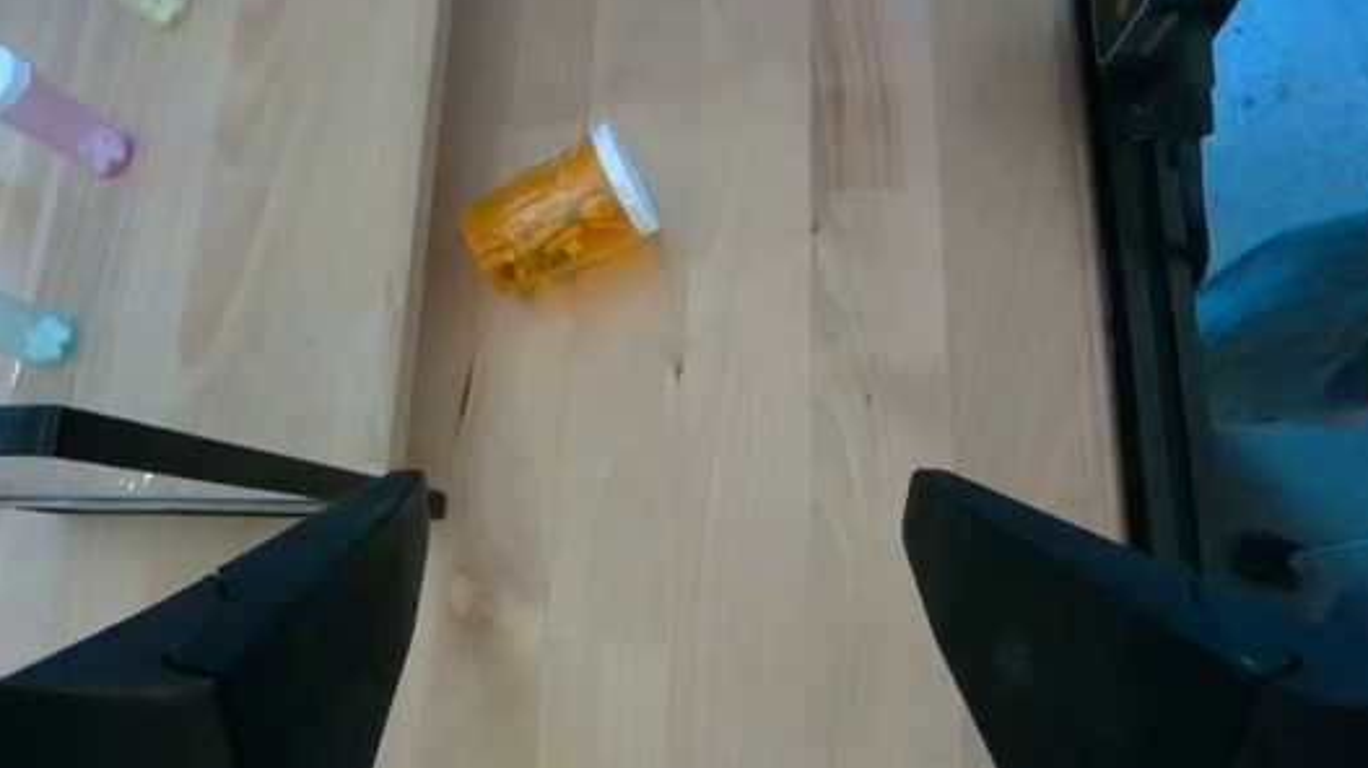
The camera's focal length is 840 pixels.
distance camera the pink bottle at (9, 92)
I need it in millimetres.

In camera coordinates, the pink bottle at (9, 92) has a depth of 323 mm.

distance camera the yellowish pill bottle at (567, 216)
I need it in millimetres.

In camera coordinates, the yellowish pill bottle at (567, 216) has a depth of 314 mm.

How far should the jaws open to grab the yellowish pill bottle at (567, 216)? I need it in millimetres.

The real-world width of the yellowish pill bottle at (567, 216) is close to 43 mm.

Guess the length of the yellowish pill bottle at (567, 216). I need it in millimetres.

The longest visible dimension of the yellowish pill bottle at (567, 216) is 69 mm.

